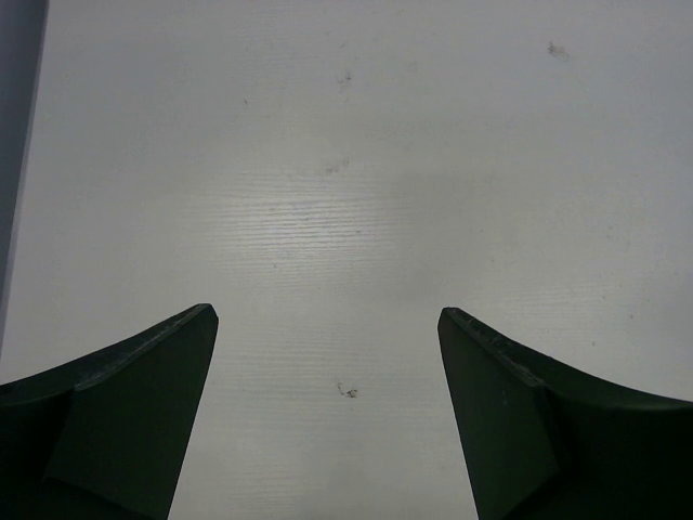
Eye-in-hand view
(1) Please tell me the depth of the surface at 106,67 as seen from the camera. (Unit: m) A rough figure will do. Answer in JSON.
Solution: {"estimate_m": 0.39}
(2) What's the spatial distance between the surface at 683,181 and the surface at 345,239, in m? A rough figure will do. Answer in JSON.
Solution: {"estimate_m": 0.29}
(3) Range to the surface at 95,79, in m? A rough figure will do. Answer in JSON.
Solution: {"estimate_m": 0.38}
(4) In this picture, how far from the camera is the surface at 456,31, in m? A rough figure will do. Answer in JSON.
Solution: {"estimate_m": 0.39}
